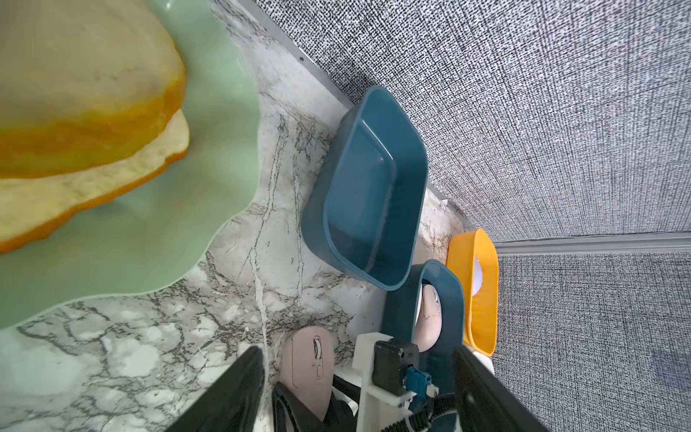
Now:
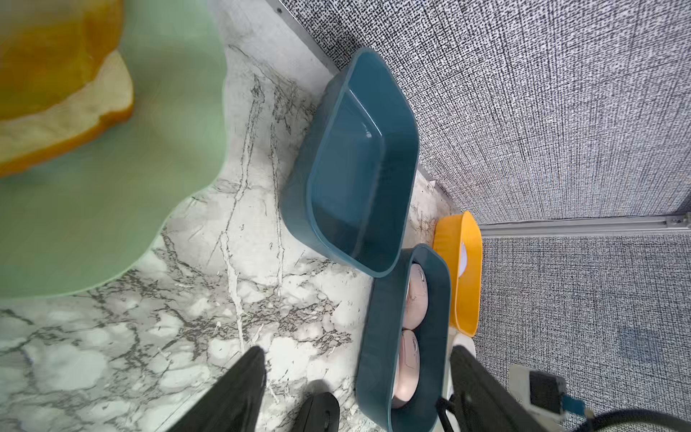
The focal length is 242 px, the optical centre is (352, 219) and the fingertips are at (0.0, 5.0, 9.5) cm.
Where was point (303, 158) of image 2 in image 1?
[320, 183]
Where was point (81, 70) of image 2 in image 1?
[158, 125]
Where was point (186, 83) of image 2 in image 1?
[229, 128]
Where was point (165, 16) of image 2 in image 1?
[215, 79]
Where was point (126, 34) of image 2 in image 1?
[186, 95]
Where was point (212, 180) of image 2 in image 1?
[247, 204]
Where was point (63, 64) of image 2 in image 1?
[149, 123]
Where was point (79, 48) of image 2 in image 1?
[159, 111]
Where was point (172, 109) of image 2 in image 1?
[218, 148]
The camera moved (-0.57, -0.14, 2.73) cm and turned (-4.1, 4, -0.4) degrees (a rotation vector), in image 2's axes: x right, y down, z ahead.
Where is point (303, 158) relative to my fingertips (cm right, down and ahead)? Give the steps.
Match in image 1: (320, 183)
Lens distortion: small
Without the rotation = (320, 183) rotated by (4.1, -4, 0.4) degrees = (302, 164)
Shift in y = 164 − 158 = 6 px, too small to triangulate
Depth ≈ 23.8 cm
Right of the camera ≈ -4.8 cm
Down from the camera ≈ -5.7 cm
Offset = (right, down, depth) − fingertips = (-4.8, -5.7, 23.8) − (0.0, 5.0, 9.5) = (-4.8, -10.7, 14.3) cm
Would the fingertips close on that exact spot? no
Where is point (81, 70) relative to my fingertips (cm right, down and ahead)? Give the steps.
Match in image 1: (158, 125)
Lens distortion: small
Without the rotation = (158, 125) rotated by (4.1, -4, 0.4) degrees = (122, 96)
Shift in x = 122 − 81 = 41 px
Pixels from centre = 122 − 352 = -230 px
Depth = (focal length × move right − pixels from centre × move ahead) / shift = (242 × (-0.57) − (-230) × 2.73) / 41 = (-137.94 − (-627.9)) / 41 = 489.96 / 41 = 12.0 cm
Right of the camera ≈ -13.5 cm
Down from the camera ≈ -7.0 cm
Offset = (right, down, depth) − fingertips = (-13.5, -7.0, 12.0) − (0.0, 5.0, 9.5) = (-13.5, -12.0, 2.5) cm
Would the fingertips close on that exact spot? no
